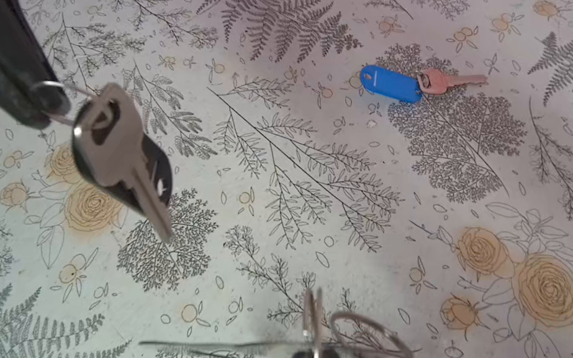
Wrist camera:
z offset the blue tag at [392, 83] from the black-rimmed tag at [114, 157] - 18.3 centimeters
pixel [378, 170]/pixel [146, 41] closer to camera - pixel [378, 170]
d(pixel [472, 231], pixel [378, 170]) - 6.9 centimeters
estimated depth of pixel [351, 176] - 28.1 centimeters
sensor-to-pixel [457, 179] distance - 27.4 centimeters
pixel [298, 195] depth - 28.0 centimeters
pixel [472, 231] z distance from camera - 25.9 centimeters
